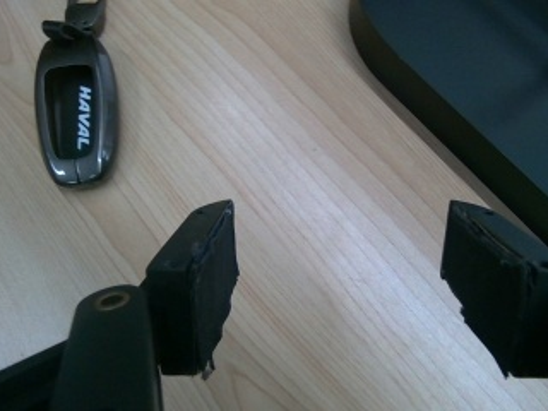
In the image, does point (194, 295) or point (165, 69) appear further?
point (165, 69)

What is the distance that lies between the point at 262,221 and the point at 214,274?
0.120 metres

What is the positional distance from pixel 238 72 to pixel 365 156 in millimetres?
92

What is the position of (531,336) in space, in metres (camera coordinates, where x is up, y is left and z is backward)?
(-0.024, -0.048, -0.064)

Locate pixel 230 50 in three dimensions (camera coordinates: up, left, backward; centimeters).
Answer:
(9.6, 2.6, -23.3)

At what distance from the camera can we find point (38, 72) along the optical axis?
210mm

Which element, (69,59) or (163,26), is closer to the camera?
(69,59)

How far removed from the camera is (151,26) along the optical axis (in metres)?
0.240

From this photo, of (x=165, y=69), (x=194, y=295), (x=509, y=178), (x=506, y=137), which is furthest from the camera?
(x=165, y=69)

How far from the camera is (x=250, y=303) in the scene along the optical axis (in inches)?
7.37

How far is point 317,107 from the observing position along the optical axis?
0.219 meters

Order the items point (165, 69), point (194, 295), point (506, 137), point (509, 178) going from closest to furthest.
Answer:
point (194, 295) < point (509, 178) < point (506, 137) < point (165, 69)

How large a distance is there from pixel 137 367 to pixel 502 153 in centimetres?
18.8

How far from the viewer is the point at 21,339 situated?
0.187 m

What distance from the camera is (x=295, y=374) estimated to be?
0.176 metres

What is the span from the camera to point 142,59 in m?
0.233

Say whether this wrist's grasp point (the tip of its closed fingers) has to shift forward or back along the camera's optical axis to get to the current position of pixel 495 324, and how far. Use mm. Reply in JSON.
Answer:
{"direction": "back", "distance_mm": 40}

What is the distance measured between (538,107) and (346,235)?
146mm

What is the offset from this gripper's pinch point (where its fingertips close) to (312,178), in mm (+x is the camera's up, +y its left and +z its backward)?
(21, -3, -94)

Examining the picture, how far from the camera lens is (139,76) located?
22.9cm

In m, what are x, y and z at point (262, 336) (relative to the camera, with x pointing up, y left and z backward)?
(-0.064, 0.005, -0.182)

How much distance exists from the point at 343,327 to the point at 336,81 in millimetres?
143

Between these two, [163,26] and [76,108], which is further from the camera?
[163,26]

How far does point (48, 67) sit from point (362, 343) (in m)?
0.218

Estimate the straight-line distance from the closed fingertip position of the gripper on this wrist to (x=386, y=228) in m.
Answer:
0.094

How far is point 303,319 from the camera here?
0.184 meters

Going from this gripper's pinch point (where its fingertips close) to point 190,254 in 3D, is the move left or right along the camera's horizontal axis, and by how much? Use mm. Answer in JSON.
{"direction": "left", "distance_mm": 35}
